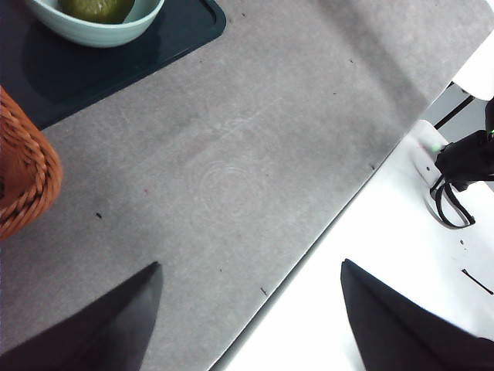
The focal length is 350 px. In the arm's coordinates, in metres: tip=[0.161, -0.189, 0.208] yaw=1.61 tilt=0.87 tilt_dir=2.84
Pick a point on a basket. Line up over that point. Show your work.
Basket: at (19, 177)
Spot straight below the gripper: (166, 319)
Gap right in the image ≈ -0.115 m
Gap up in the image ≈ 0.084 m
Image right, in the arm's axes = (cos(yaw), sin(yaw)) = (cos(1.61), sin(1.61)) = (-0.039, 0.999)
Image up, in the arm's axes = (-sin(yaw), cos(yaw)) = (-0.999, -0.039)
Move = gap right × image right + gap up × image up = -0.115 × (-0.039, 0.999) + 0.084 × (-0.999, -0.039) = (-0.079, -0.118) m
Target = tip + move = (0.161, -0.189) + (-0.079, -0.118) = (0.082, -0.307) m
Length of the move = √((-0.079)² + (-0.118)²) = 0.142 m
Lined up to begin with (within 0.02 m)? 0.142 ≥ 0.02, so no
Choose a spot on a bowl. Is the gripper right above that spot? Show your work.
Bowl: at (101, 32)
Spot straight below the gripper: (166, 319)
Gap right in the image ≈ -0.086 m
Gap up in the image ≈ 0.213 m
Image right, in the arm's axes = (cos(yaw), sin(yaw)) = (cos(1.61), sin(1.61)) = (-0.039, 0.999)
Image up, in the arm's axes = (-sin(yaw), cos(yaw)) = (-0.999, -0.039)
Move = gap right × image right + gap up × image up = -0.086 × (-0.039, 0.999) + 0.213 × (-0.999, -0.039) = (-0.209, -0.094) m
Target = tip + move = (0.161, -0.189) + (-0.209, -0.094) = (-0.048, -0.283) m
Length of the move = √((-0.209)² + (-0.094)²) = 0.229 m
Lined up (within 0.02 m)? 0.229 ≥ 0.02, so no
